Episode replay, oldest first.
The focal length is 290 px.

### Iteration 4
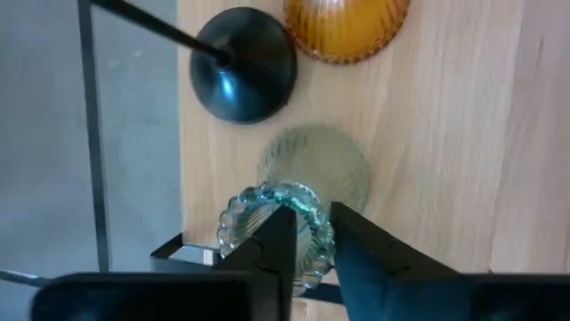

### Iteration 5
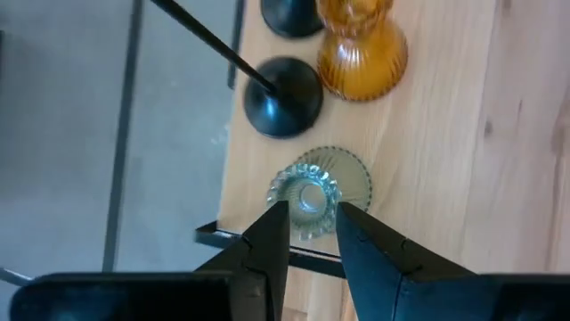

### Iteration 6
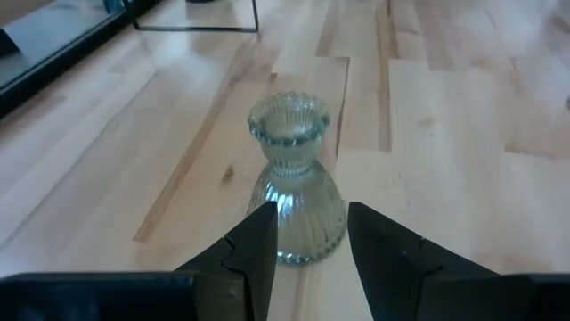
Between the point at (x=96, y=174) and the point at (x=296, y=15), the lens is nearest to the point at (x=96, y=174).
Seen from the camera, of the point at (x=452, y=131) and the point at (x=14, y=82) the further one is the point at (x=14, y=82).
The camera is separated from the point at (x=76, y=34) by 15.9 inches.
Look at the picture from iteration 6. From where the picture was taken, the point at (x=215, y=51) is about 15.0 inches away.
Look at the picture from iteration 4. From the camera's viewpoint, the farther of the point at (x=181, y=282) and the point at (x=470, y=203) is the point at (x=470, y=203).
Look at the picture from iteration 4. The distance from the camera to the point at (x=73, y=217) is 60.1 inches.
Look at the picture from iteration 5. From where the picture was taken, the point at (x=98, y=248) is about 61.4 inches away.
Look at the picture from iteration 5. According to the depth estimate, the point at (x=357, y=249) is 3.2 inches from the camera.
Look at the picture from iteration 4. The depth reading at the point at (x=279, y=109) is 6.8 inches.
